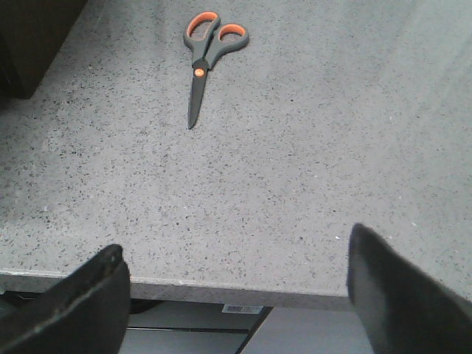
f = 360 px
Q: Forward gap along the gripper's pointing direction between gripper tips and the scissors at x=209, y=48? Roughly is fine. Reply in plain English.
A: About 37 cm, forward only.
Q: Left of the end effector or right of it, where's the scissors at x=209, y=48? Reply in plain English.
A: I'd say left.
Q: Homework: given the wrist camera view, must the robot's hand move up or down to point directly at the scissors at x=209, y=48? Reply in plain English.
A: Up from the camera's view.
